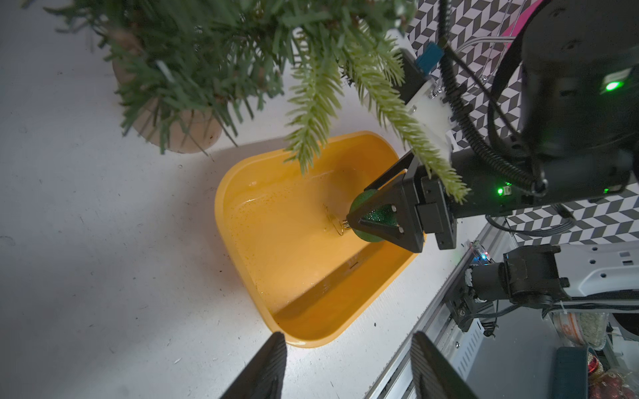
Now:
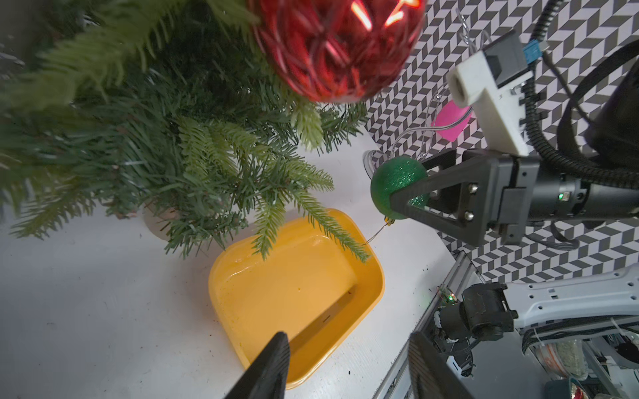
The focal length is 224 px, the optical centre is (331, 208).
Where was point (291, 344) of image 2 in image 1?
[314, 290]
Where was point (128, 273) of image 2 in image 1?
[108, 183]
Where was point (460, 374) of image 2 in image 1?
[482, 333]
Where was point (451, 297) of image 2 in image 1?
[485, 256]
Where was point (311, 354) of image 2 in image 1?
[339, 305]
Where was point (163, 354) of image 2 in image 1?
[162, 288]
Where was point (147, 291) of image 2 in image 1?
[136, 209]
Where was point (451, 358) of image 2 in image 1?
[476, 320]
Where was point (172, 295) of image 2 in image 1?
[171, 219]
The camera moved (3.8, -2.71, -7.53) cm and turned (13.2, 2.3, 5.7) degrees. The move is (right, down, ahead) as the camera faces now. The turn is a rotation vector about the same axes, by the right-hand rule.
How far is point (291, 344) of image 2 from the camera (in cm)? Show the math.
Same point in image 1: (314, 290)
Lens distortion: small, but non-square pixels can throw off triangulation
Estimated depth ≈ 31.0 cm
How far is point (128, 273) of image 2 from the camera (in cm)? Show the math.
Same point in image 1: (108, 183)
Lens distortion: small
Without the rotation = (108, 183) rotated by (-13.2, -2.3, -5.7) degrees = (87, 259)
Disparity in x = 87 - 128 = -41 px
Pixels from centre = 87 - 331 = -244 px
Depth = (focal length · move right - pixels from centre · move ahead) / disparity = (224 · 3.8 - (-244) · (-7.53)) / (-41) = (851.2 - 1837.32) / (-41) = -986.12 / (-41) = 24.1 cm
